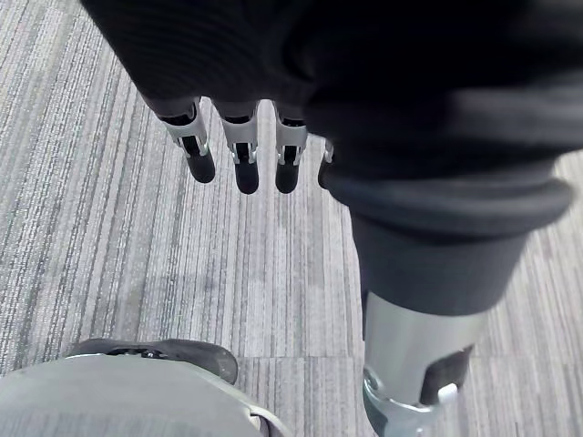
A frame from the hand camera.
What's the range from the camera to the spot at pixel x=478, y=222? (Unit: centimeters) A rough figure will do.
The camera is 6 cm from the spot at pixel x=478, y=222.

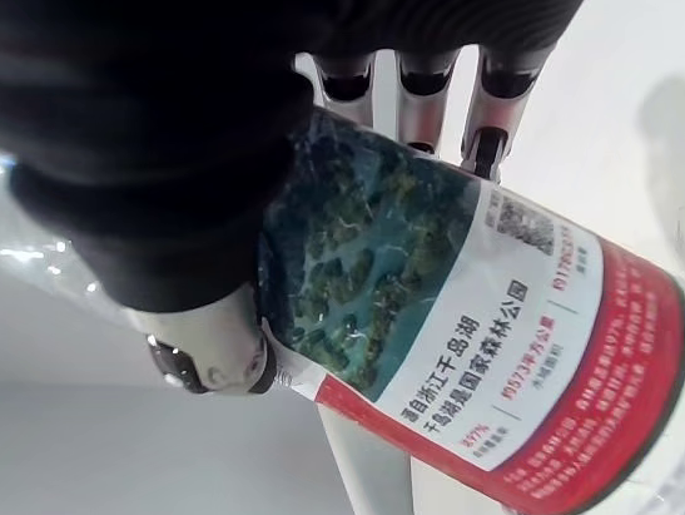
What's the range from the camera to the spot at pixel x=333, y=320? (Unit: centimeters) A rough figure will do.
The camera is 8 cm from the spot at pixel x=333, y=320.

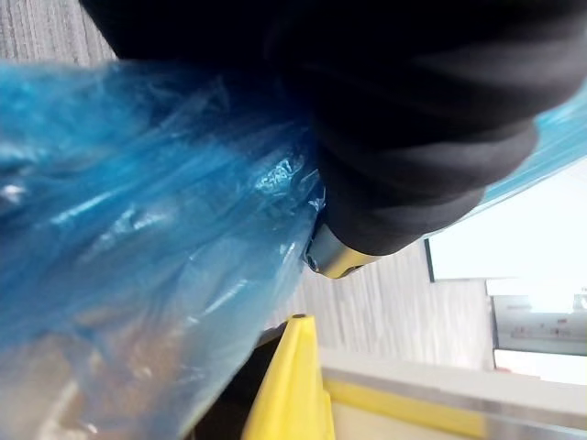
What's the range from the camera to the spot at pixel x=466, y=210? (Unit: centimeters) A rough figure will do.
The camera is 8 cm from the spot at pixel x=466, y=210.

